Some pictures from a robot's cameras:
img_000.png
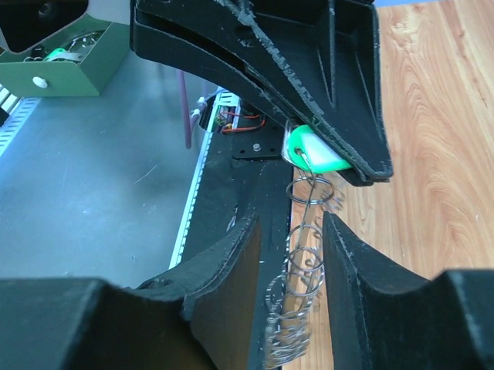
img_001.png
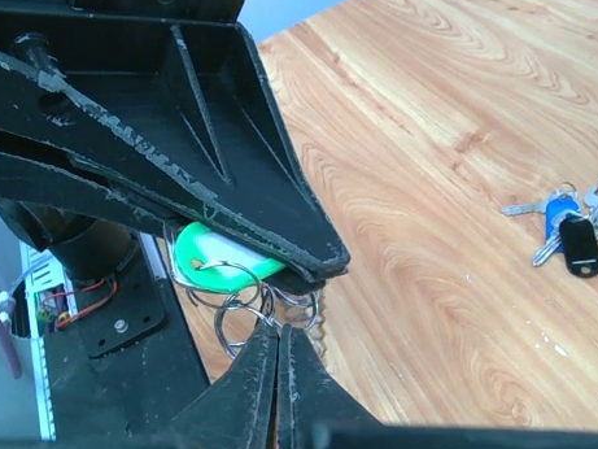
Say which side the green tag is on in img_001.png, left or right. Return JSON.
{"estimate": "left"}
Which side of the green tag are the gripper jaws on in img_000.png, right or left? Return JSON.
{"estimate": "left"}
